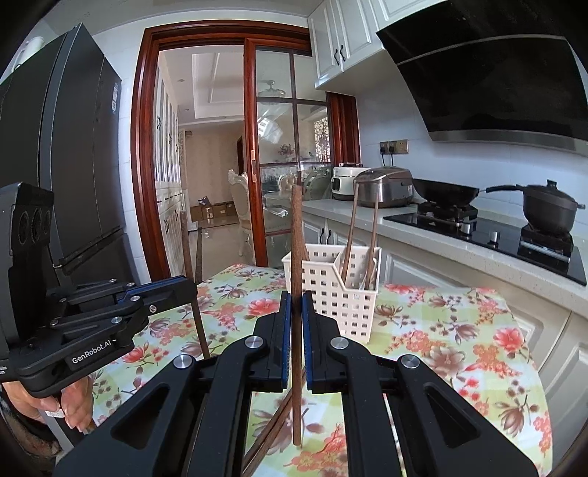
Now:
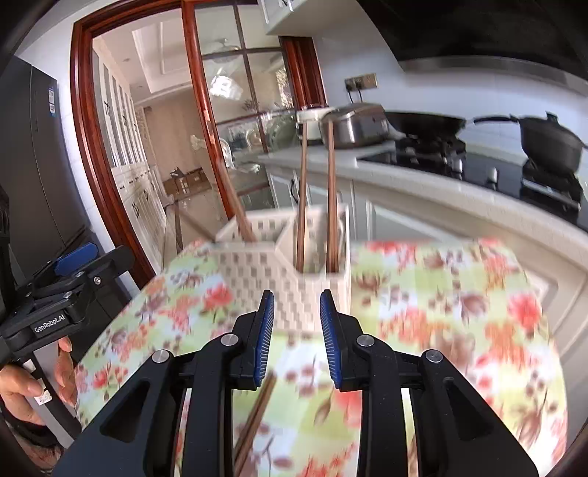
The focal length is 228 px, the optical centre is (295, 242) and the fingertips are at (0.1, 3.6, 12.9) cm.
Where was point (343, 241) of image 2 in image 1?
[374, 272]
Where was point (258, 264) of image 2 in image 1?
[319, 277]
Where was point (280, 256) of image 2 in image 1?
[335, 273]
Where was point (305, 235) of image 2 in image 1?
[349, 264]
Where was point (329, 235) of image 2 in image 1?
[369, 264]
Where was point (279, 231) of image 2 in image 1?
[333, 257]
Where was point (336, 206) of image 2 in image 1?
[373, 247]
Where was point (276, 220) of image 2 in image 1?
[328, 251]
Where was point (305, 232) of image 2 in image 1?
[349, 261]
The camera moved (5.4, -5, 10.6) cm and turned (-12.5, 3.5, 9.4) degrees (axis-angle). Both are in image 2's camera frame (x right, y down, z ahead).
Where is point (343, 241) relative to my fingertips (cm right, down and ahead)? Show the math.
In image 1: (374, 272)
Lens distortion: small
Without the rotation = (374, 272) rotated by (12.5, -3.5, -9.4) degrees = (358, 210)
Parallax in y = 210 - 241 = -31 px
Pixels from centre = 210 - 242 = -32 px
Depth = (focal length × move down - pixels from centre × move ahead) / parallax = (228 × (-5) - (-32) × 10.6) / (-31) = (-1140 - (-339.2)) / (-31) = -800.8 / (-31) = 25.8 cm
Right of the camera = (x - centre x) × depth / focal length = (343 - 295) × 25.8 / 228 = 5.4 cm
Down from the camera = (y - centre y) × depth / focal length = (241 - 242) × 25.8 / 228 = -0.1 cm
Offset = (right, down, depth) - fingertips = (5.4, -0.1, 25.8) - (0.1, 3.6, 12.9) = (5.3, -3.7, 12.9) cm
If I closed now, would that point be between the fingertips? no
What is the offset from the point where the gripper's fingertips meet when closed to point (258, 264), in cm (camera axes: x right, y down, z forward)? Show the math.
In image 1: (319, 277)
Lens distortion: small
Without the rotation = (319, 277) rotated by (12.5, -3.5, -9.4) degrees = (306, 224)
Parallax in x = 306 - 258 = 48 px
Pixels from centre = 306 - 295 = 11 px
Depth = (focal length × move right - pixels from centre × move ahead) / parallax = (228 × 5.4 - 11 × 10.6) / 48 = (1231.2 - 116.6) / 48 = 1114.6 / 48 = 23.2 cm
Right of the camera = (x - centre x) × depth / focal length = (258 - 295) × 23.2 / 228 = -3.8 cm
Down from the camera = (y - centre y) × depth / focal length = (264 - 242) × 23.2 / 228 = 2.2 cm
Offset = (right, down, depth) - fingertips = (-3.8, 2.2, 23.2) - (0.1, 3.6, 12.9) = (-3.9, -1.4, 10.3) cm
If I closed now, would that point be between the fingertips? no
